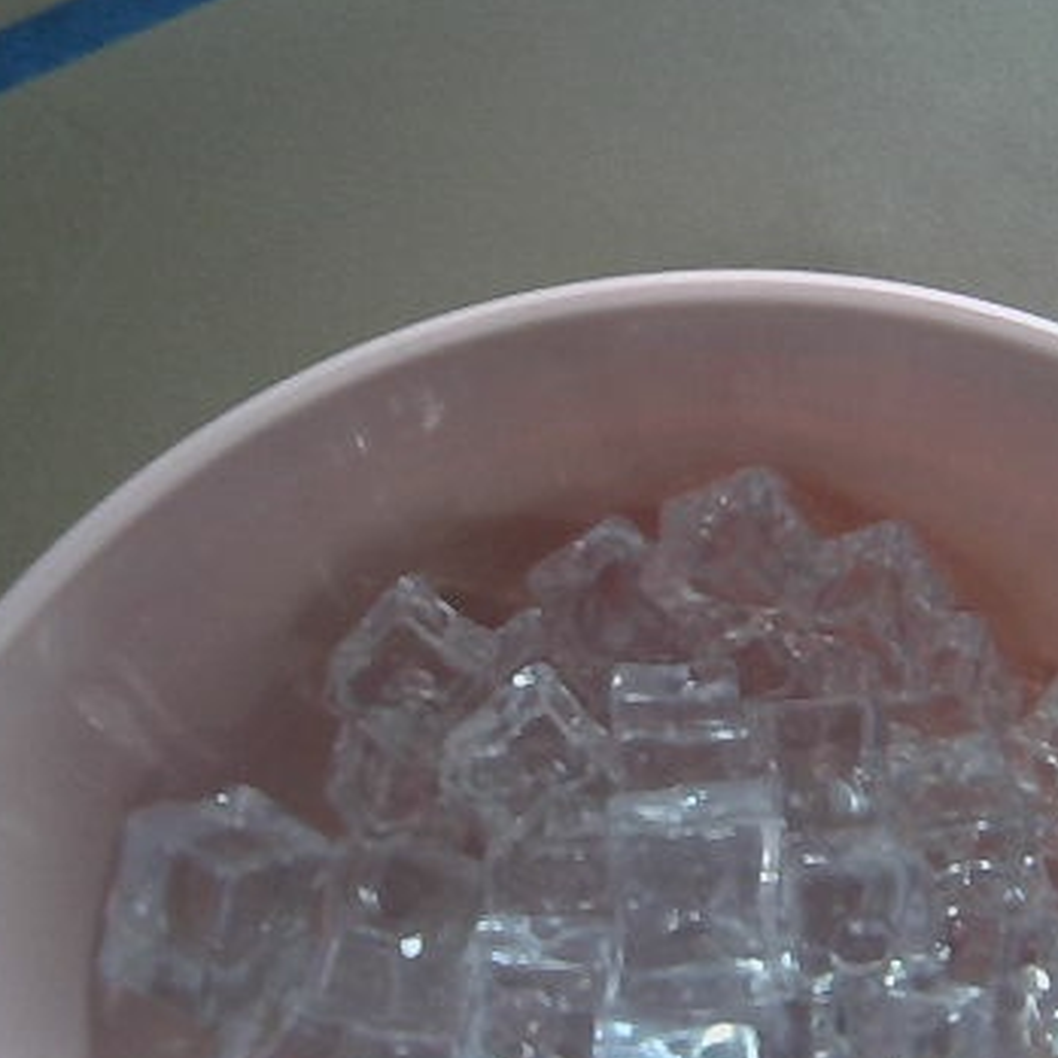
estimated width of the ice at pixel x=217, y=883 = 3cm
the ice at pixel x=217, y=883 depth value = 20cm
